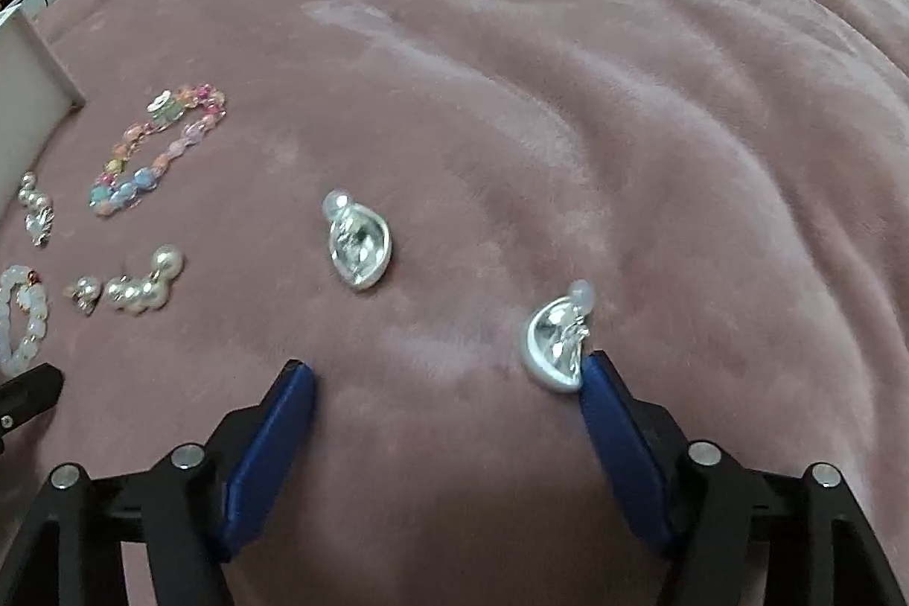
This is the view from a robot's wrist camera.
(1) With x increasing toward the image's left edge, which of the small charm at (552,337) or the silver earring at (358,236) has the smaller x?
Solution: the small charm
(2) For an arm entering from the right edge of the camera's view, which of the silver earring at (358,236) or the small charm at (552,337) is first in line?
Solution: the small charm
